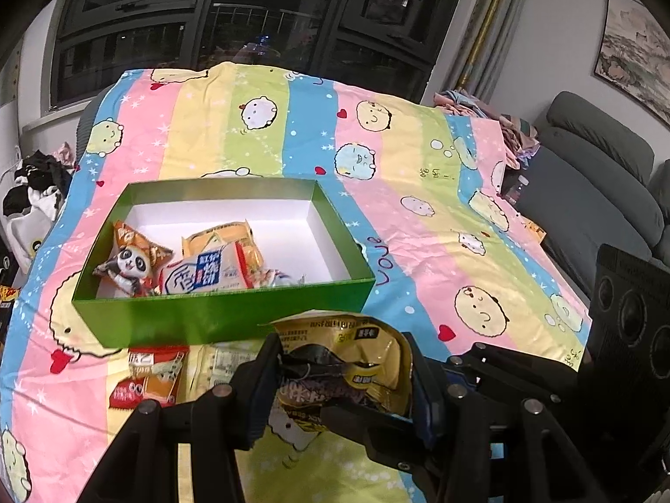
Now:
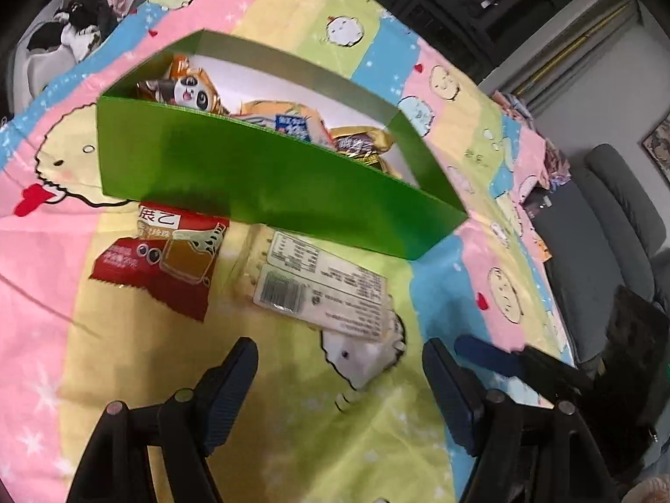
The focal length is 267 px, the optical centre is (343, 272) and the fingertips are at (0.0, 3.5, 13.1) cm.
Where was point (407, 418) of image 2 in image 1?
[354, 466]
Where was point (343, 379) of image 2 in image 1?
[288, 445]
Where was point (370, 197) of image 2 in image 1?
[283, 302]
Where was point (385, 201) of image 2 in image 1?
[297, 300]
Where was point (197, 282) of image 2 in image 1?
[166, 401]
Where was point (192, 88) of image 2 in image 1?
[130, 259]
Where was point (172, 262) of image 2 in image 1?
[150, 391]
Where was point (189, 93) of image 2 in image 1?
[129, 264]
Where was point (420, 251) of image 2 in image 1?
[354, 316]
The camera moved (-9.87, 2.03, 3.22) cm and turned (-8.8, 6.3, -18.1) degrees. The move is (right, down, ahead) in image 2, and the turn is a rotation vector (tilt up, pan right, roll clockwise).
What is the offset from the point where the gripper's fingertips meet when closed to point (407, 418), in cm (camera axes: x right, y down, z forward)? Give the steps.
Match in image 1: (354, 466)
Lens distortion: too large to triangulate
Depth ≈ 15.7 cm
Right of the camera ≈ 4.3 cm
Down from the camera ≈ 9.8 cm
From the fingertips = (right, down, depth) - fingertips = (4.3, 9.8, 15.7) - (0.0, 3.5, 13.1) = (4.3, 6.3, 2.6) cm
Between the fingers? no
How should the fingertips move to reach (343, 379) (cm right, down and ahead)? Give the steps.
Match in image 1: (288, 445)
Lens distortion: too large to triangulate
Depth ≈ 15.2 cm
Right of the camera ≈ 0.0 cm
Down from the camera ≈ 6.5 cm
From the fingertips = (right, down, depth) - fingertips = (0.0, 6.5, 15.2) - (0.0, 3.5, 13.1) = (0.0, 3.0, 2.1) cm
Between the fingers? no
